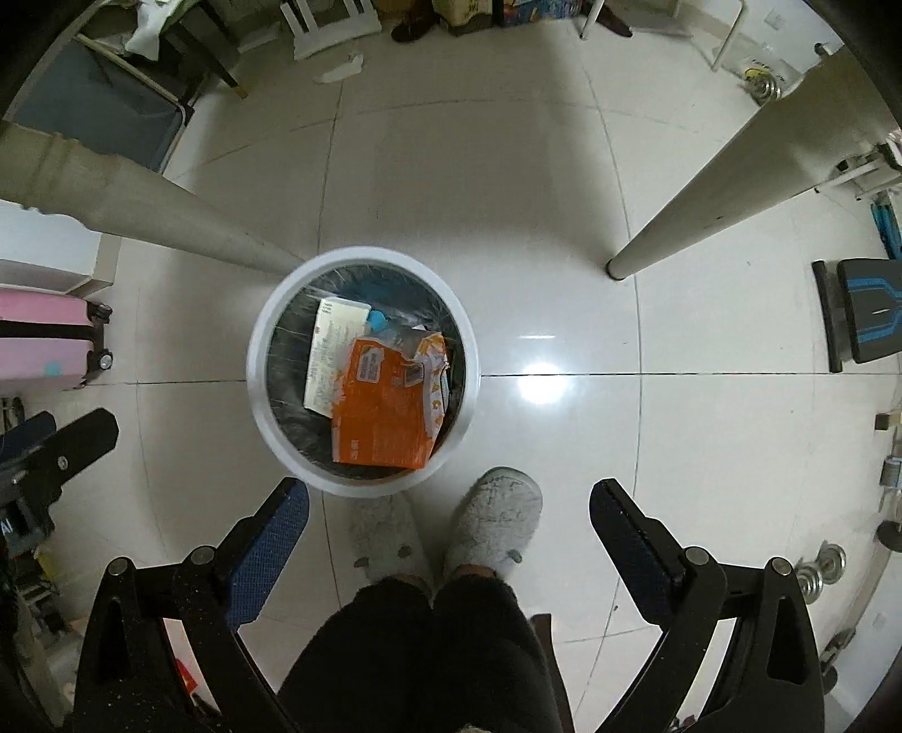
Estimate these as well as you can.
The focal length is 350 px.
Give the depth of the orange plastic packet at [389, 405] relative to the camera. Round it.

31 cm.

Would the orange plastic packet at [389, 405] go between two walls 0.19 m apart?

Yes.

